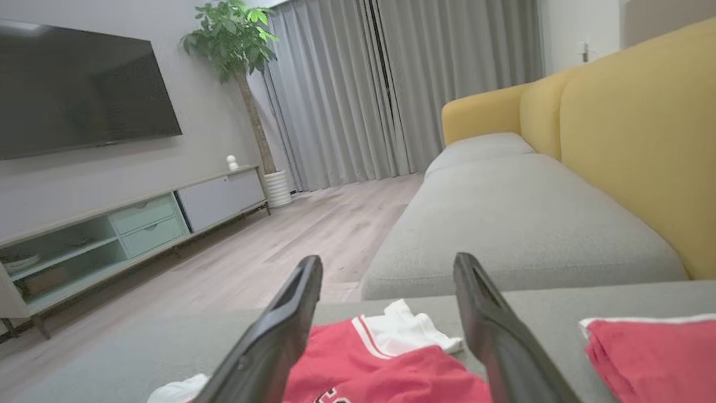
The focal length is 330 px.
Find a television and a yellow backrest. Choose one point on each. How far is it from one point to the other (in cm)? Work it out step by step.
Television: at (63, 85), depth ≈ 182.4 cm
Yellow backrest: at (684, 108), depth ≈ 51.2 cm
Offset in the image plane ≈ 246.1 cm
Depth offset = 182.4 - 51.2 = 131.2 cm
Distance = √(offset in the image plane² + depth offset²) = √(246.1² + 131.2²) = 278.9 cm
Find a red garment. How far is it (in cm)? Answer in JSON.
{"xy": [705, 378], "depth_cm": 19.9}
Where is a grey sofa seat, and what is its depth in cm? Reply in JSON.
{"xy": [507, 209], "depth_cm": 73.7}
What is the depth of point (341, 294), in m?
1.312
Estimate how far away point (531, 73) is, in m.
3.074
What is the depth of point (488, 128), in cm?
253.6
